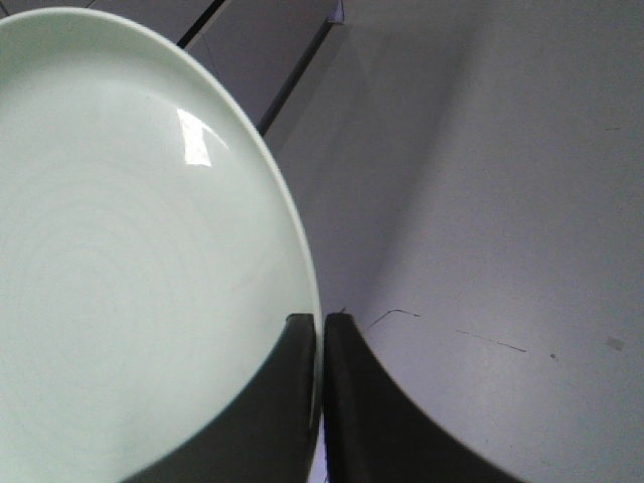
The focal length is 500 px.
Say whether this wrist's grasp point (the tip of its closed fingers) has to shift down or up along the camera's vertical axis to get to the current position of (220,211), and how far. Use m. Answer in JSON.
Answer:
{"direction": "up", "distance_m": 0.034}

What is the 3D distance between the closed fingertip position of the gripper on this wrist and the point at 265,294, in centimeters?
3.5

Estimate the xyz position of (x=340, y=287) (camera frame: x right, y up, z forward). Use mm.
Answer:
(51, -158, 1231)

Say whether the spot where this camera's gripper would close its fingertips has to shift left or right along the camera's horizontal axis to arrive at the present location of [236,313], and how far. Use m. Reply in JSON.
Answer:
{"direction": "left", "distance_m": 0.025}

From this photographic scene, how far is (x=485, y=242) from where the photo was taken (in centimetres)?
125.2

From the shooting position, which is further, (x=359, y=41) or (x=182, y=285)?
(x=359, y=41)

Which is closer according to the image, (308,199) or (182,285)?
(182,285)

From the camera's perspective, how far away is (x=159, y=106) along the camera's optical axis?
16.6cm

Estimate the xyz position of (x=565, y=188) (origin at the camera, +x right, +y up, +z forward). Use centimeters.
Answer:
(65.1, 9.4, 131.9)

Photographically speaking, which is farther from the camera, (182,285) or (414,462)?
(182,285)

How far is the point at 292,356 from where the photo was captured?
9.3cm

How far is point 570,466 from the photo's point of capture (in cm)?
91.3

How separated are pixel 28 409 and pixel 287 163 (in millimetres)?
1409

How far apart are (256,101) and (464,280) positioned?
754 mm

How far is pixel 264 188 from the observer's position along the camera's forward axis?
153 mm

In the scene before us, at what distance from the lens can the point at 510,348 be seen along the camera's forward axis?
1.067 m

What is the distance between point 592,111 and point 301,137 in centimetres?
88.3

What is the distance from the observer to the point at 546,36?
1.136m

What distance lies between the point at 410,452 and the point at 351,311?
1135mm

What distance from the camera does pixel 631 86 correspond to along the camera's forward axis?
151.5 centimetres

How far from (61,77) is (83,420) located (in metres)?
0.118

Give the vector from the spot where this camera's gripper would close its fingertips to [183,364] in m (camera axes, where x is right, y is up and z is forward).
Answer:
(-0.042, -0.013, 0.033)

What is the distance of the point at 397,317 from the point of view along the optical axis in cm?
115.3

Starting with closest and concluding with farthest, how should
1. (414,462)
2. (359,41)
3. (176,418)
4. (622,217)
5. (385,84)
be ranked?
(414,462) < (176,418) < (622,217) < (385,84) < (359,41)

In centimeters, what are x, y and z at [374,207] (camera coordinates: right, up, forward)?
(15.3, 4.6, 138.1)

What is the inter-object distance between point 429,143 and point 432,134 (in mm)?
41

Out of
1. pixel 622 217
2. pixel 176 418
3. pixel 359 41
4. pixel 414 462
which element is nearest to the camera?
pixel 414 462
